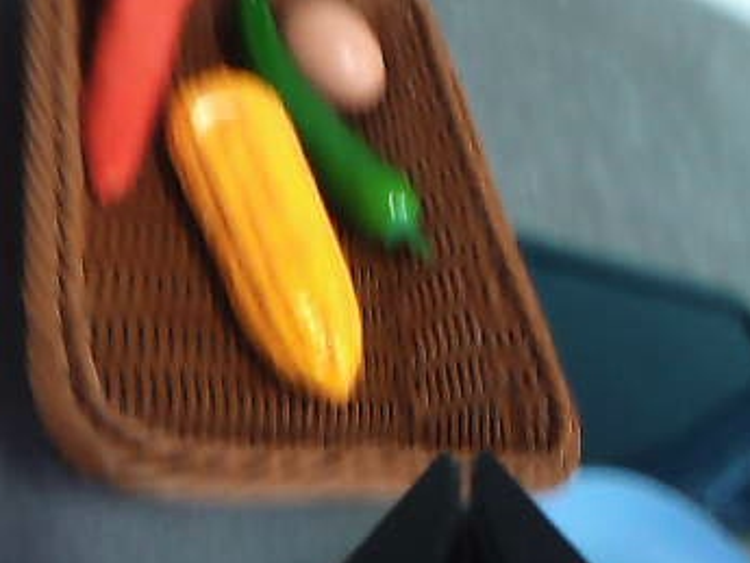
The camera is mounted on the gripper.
Which way the corn moves to reach the basket at pixel [105, 416], left or right in the image: left.
the on-screen vertical direction for getting the corn to the carrot is up
In image terms, the vertical direction the corn must move to reach the basket at pixel [105, 416] is down.
Horizontally in the image, the corn is, relative to the carrot, to the right.
the carrot is the destination; in depth from the camera, the basket at pixel [105, 416] goes farther
